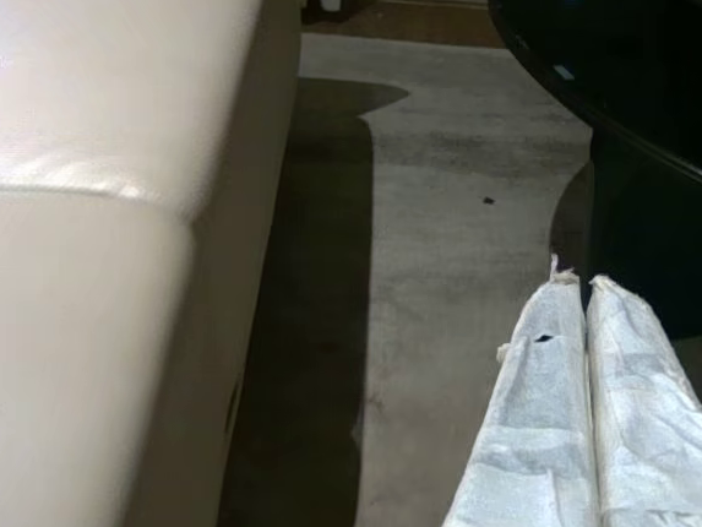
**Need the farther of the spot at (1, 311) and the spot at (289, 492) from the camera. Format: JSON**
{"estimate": "spot at (289, 492)"}

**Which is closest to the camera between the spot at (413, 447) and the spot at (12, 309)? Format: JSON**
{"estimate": "spot at (12, 309)"}

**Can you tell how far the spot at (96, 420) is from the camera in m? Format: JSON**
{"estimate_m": 0.403}

